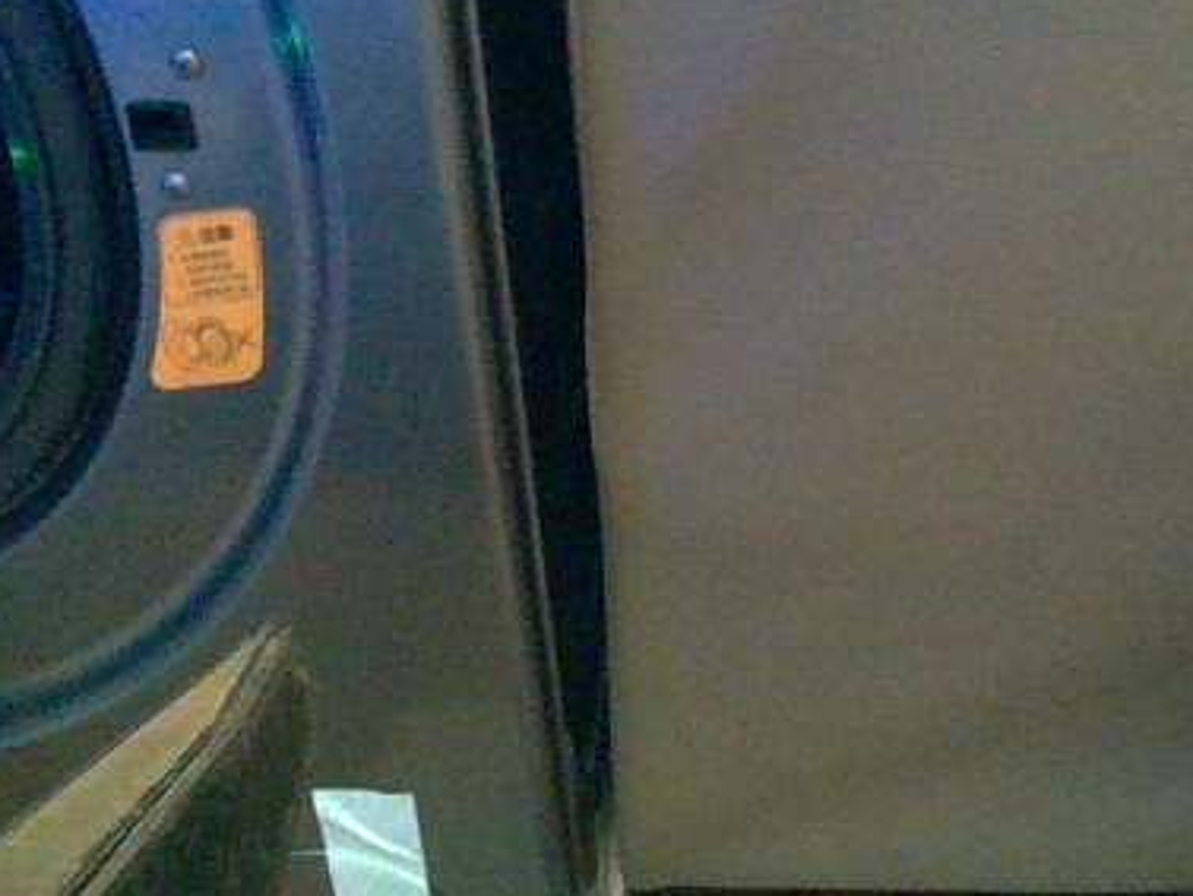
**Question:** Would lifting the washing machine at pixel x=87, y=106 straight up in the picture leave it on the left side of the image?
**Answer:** yes

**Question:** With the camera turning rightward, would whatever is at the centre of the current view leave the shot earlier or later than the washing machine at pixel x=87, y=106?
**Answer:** later

